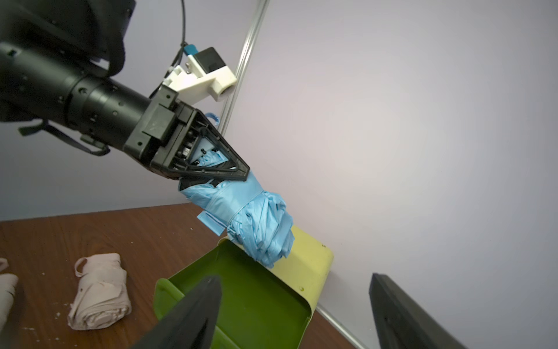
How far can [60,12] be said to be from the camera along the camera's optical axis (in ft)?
0.526

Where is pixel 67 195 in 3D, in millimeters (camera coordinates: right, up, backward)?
(-623, -56, -559)

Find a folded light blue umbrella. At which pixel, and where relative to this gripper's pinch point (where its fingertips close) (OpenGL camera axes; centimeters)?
[259, 223], offset (-2.8, 0.1, -12.0)

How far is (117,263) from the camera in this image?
0.463m

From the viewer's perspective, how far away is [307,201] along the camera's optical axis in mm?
664

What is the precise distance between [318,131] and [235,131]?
38.6cm

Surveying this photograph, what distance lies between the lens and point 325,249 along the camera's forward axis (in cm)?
51.9

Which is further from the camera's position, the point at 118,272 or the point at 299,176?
the point at 299,176

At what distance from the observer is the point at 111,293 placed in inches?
15.07

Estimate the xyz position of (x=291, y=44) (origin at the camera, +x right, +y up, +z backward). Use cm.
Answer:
(2.6, 45.1, -72.3)

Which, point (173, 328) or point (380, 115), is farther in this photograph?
point (380, 115)

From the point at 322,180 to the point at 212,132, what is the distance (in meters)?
0.472

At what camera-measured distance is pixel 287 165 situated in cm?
70.9

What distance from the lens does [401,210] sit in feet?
1.727

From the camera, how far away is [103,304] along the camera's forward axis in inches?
14.23

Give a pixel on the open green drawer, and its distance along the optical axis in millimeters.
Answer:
[250,296], 357 millimeters

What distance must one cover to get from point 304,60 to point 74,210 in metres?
0.854

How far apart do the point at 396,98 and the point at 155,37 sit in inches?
27.82

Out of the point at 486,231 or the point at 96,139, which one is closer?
the point at 96,139
